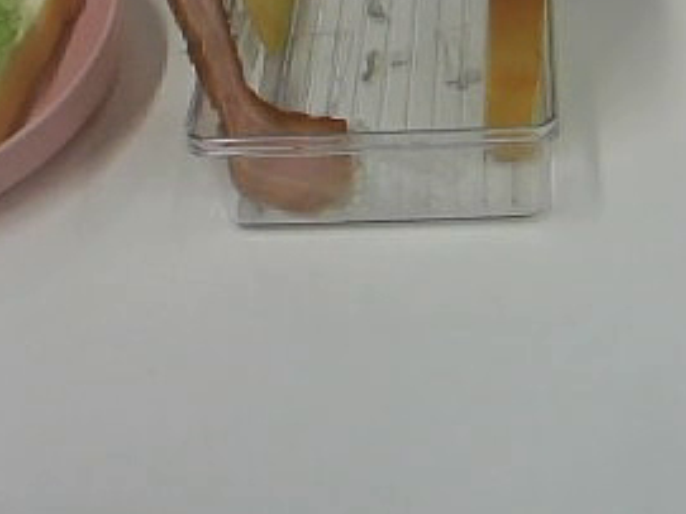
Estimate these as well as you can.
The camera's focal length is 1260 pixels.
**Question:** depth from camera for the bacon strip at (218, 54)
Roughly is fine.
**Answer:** Roughly 46 centimetres from the viewpoint.

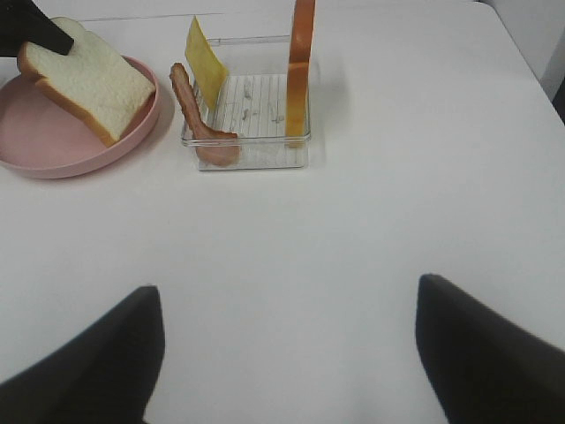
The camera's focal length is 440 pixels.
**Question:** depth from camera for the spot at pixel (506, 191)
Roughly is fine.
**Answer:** Roughly 44 centimetres from the viewpoint.

